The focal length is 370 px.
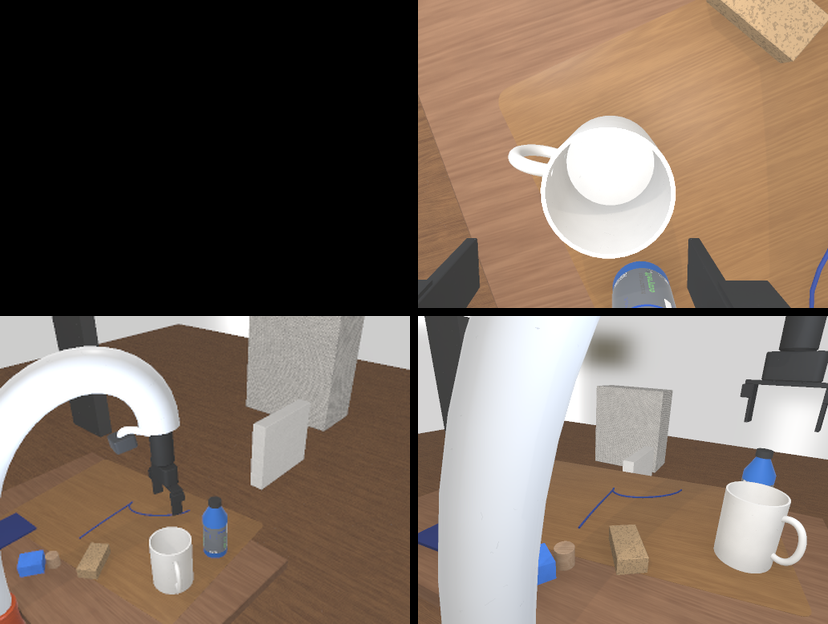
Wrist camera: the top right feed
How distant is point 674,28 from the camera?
343mm

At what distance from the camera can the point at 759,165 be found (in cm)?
36.7

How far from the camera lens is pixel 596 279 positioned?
0.384 meters

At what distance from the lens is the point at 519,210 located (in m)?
0.370

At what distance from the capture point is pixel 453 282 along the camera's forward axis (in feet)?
0.396

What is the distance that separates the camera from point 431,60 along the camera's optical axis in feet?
1.128

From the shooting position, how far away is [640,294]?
1.053 feet

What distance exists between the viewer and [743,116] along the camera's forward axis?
0.358 metres

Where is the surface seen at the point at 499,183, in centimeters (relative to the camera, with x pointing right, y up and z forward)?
(-12.3, -2.9, 36.5)

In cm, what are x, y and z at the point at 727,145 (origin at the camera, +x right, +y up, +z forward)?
(10.0, 0.9, 36.3)

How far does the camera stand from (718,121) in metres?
0.359
